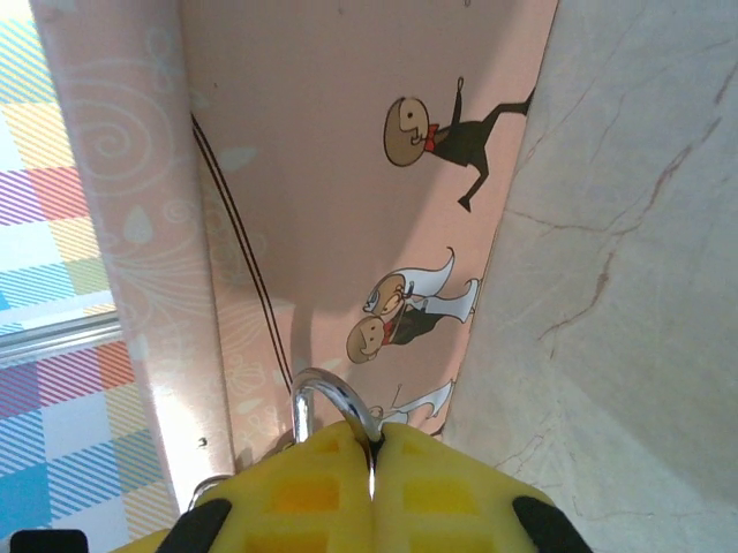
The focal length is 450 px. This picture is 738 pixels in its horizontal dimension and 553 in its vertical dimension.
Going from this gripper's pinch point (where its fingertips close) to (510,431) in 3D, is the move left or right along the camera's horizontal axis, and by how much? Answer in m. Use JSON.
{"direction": "right", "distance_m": 0.039}

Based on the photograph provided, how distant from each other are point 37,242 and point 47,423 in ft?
0.947

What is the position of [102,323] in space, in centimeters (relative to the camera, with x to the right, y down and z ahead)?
(-46.1, 7.9, 79.2)

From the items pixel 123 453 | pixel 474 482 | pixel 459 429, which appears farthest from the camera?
pixel 123 453

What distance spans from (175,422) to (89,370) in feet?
2.646

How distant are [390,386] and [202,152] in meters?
0.086

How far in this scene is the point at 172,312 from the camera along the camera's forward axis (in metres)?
0.074

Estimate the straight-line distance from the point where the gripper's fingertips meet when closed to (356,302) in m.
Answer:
0.031

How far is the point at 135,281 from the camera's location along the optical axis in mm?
68

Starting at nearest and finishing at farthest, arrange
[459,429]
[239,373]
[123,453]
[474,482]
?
[474,482]
[239,373]
[459,429]
[123,453]

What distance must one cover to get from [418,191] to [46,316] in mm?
845

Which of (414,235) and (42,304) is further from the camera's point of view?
(42,304)

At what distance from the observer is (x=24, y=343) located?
74.0cm

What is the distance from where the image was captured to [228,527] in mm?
57

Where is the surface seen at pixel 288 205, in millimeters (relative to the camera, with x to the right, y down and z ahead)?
(-13, -13, 79)

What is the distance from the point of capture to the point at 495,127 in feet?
0.311

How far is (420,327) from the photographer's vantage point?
120mm

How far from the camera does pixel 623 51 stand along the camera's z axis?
0.257 feet

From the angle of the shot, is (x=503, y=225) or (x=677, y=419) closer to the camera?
(x=677, y=419)

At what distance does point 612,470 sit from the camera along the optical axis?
3.87 inches

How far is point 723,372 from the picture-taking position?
2.96 inches

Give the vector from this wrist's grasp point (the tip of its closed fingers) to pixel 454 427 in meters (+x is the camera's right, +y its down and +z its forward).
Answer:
(0.029, 0.014, 0.056)

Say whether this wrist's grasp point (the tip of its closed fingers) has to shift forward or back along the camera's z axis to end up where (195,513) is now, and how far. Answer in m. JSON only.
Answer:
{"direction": "back", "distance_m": 0.032}

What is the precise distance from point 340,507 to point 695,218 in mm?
72

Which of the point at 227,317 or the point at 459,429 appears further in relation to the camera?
the point at 459,429

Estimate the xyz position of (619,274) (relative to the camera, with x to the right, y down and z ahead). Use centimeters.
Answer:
(5.0, -0.1, 8.7)

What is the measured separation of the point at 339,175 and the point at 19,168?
2.007 feet
